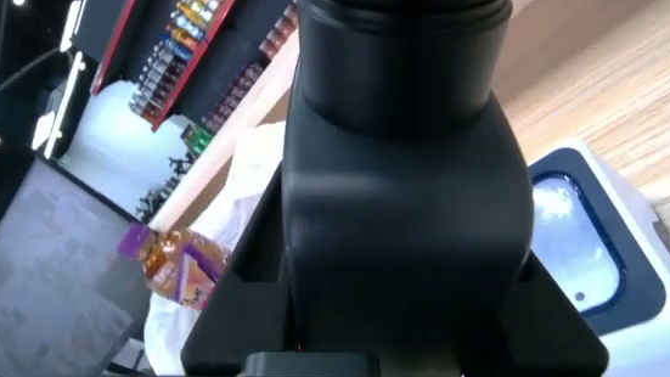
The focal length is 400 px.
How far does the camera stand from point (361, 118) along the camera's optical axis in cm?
6.1

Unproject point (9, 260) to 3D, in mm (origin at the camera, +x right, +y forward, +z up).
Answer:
(-517, 638, -115)

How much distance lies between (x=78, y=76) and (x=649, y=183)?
420.0cm

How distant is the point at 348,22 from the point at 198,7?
1.833 metres

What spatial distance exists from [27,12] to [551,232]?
3.941 metres

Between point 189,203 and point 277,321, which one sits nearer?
point 277,321

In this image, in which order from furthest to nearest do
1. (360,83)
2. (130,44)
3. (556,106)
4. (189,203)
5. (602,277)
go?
(130,44)
(189,203)
(556,106)
(602,277)
(360,83)

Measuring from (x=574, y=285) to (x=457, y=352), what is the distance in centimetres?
11.9

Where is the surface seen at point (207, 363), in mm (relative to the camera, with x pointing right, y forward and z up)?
(-21, 66, -28)

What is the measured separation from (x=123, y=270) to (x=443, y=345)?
696mm

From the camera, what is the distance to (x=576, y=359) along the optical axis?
0.067 meters

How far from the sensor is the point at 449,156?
6.0cm

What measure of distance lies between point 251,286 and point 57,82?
4.373 metres

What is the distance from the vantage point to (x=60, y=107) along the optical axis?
3.639 m

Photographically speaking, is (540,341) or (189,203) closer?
(540,341)

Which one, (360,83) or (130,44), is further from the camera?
(130,44)

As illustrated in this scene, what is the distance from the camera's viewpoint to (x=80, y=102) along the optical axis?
11.954 ft

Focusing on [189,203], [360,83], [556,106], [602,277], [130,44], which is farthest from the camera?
[130,44]

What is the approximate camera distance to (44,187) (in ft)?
1.917

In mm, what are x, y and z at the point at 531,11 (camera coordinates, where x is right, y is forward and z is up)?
(206, 402, 185)

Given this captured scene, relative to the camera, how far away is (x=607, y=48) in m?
0.296

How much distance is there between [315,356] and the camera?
63 mm

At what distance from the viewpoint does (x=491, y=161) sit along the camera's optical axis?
60 mm
